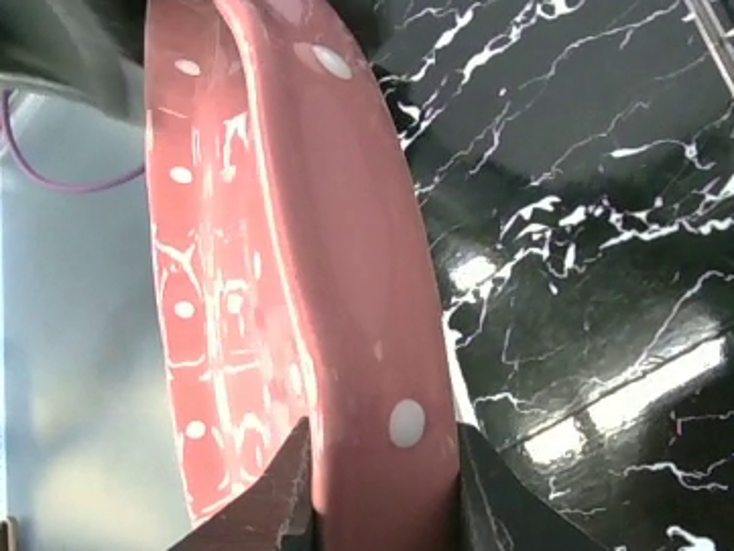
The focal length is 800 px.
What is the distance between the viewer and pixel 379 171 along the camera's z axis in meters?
0.119

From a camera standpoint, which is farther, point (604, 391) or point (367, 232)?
point (604, 391)

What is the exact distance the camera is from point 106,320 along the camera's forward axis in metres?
0.682

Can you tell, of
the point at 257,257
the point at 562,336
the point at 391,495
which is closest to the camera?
the point at 391,495

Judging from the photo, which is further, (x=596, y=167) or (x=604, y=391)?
(x=596, y=167)

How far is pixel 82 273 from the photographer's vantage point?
74.0 cm

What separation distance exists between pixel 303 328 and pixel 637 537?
264 millimetres

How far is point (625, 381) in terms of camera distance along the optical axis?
339 millimetres

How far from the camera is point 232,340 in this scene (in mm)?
249

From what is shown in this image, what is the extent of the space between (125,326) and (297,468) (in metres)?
0.574

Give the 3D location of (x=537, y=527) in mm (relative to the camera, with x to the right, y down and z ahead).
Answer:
(20, 29, 90)

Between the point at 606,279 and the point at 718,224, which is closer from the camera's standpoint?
the point at 718,224

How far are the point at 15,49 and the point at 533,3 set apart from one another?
30.9cm

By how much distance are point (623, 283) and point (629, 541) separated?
113 millimetres

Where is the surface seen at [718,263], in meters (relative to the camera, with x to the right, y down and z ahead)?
(0.146, -0.005, 0.325)

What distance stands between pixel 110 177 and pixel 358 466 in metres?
0.696

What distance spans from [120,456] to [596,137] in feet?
1.402

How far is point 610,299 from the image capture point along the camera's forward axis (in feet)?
1.167

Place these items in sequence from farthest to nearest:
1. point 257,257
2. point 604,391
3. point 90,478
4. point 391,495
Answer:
point 90,478 → point 604,391 → point 257,257 → point 391,495

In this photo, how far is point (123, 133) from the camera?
0.751m

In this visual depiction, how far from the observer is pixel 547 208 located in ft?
1.292

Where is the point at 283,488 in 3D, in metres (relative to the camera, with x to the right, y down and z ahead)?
(-0.011, 0.029, 0.105)

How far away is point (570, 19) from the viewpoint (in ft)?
1.371
